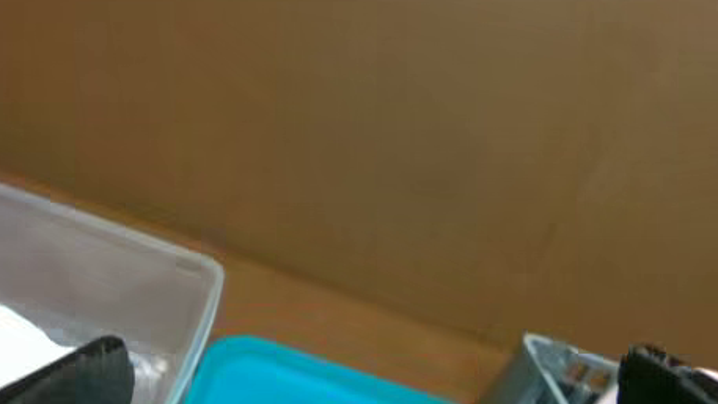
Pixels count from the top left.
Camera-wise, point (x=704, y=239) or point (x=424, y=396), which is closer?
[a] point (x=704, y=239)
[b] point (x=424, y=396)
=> b
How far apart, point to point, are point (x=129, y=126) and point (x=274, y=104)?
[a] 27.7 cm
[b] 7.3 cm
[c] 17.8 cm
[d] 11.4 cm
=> c
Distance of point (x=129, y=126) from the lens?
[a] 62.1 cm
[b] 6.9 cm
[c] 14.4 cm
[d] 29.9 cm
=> a
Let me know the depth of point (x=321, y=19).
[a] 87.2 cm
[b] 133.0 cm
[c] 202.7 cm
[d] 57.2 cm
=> d
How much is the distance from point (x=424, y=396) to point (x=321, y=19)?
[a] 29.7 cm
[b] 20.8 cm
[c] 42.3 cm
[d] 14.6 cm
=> c
